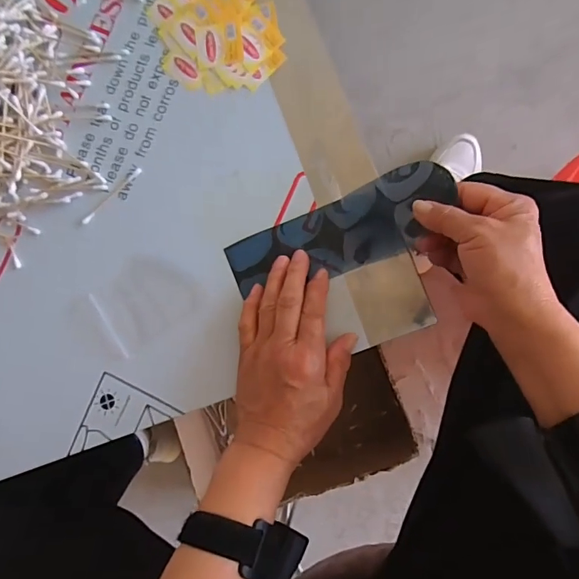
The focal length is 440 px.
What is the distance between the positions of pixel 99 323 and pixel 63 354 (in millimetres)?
48

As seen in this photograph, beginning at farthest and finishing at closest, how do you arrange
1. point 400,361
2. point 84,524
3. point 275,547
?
point 400,361
point 84,524
point 275,547

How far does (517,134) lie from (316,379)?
70.7 cm

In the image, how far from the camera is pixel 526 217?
297 millimetres

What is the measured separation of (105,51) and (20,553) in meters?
0.501

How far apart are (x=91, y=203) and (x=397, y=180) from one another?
0.897 ft

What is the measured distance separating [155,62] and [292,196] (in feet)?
0.601

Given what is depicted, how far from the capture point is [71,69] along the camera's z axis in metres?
0.419

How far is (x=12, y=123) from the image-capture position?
0.404m

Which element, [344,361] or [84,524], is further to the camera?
[84,524]

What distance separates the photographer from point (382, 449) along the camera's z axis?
30.40 inches

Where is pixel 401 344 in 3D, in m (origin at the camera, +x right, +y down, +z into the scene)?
(0.201, 0.098, 0.796)

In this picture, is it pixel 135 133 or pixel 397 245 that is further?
pixel 135 133

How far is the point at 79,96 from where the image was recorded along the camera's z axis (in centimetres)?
41.7

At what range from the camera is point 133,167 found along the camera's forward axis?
405 mm

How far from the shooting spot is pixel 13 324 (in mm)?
417

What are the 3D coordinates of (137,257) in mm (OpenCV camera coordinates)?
(-139, -29, 406)

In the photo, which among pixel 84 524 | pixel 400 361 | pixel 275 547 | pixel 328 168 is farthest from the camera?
pixel 400 361

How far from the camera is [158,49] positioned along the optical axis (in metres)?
0.411

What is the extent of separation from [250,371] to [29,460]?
0.245m

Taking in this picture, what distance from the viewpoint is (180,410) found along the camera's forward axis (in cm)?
39.0

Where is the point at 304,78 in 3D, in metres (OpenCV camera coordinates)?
(0.013, -0.185, 0.389)
